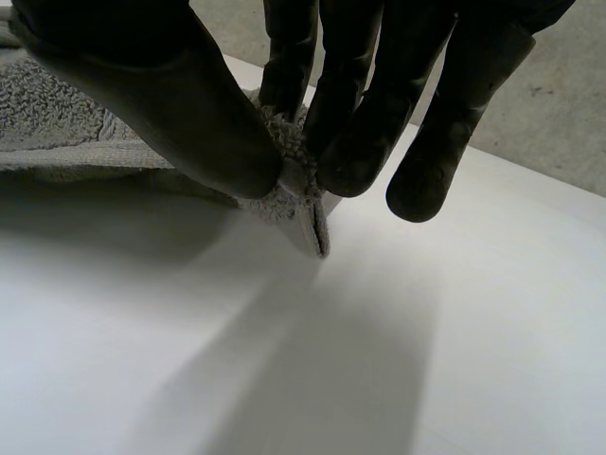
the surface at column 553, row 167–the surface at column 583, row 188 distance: 5.3 cm
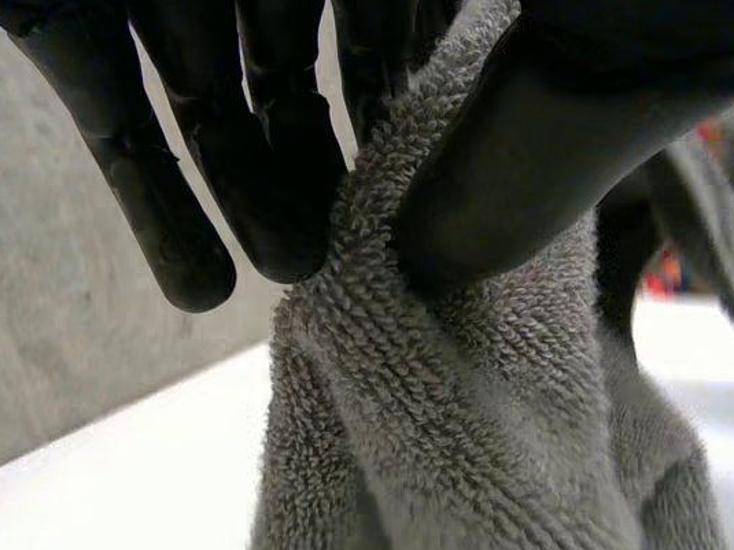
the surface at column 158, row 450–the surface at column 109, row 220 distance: 29.6 cm
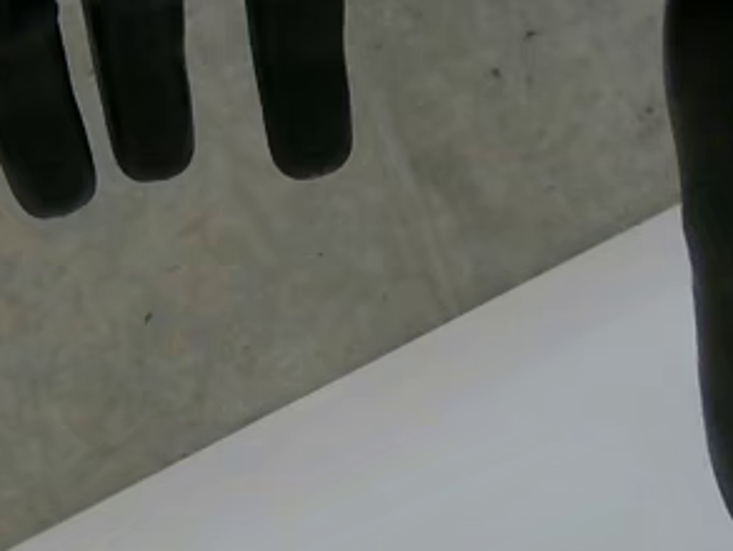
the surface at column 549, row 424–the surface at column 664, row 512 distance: 12.2 cm
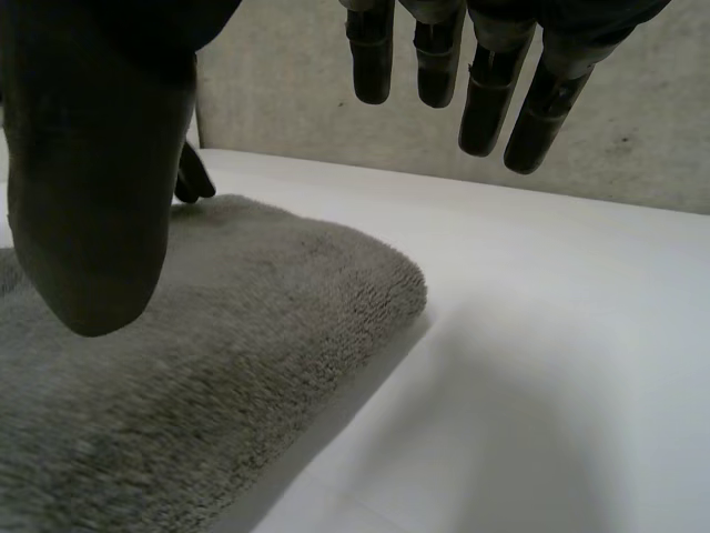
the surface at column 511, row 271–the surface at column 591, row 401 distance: 15.7 cm
